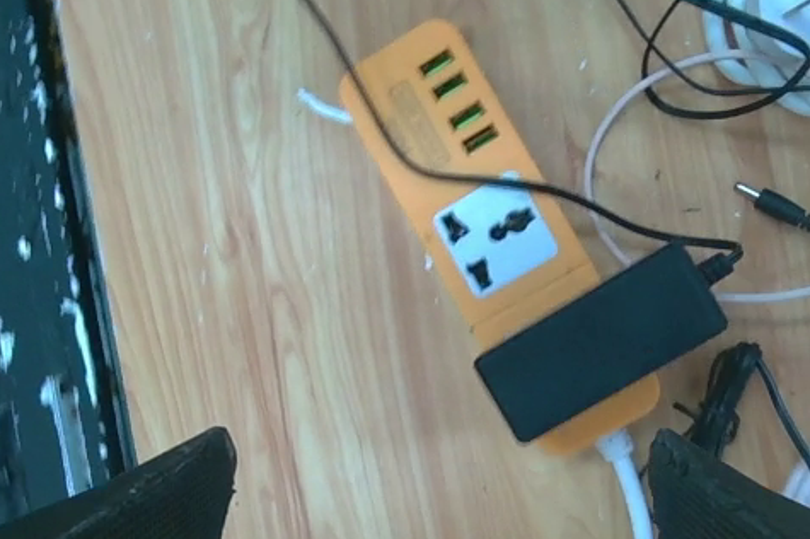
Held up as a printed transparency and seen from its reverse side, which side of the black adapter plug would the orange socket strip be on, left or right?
right

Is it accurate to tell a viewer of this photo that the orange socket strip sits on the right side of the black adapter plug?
no

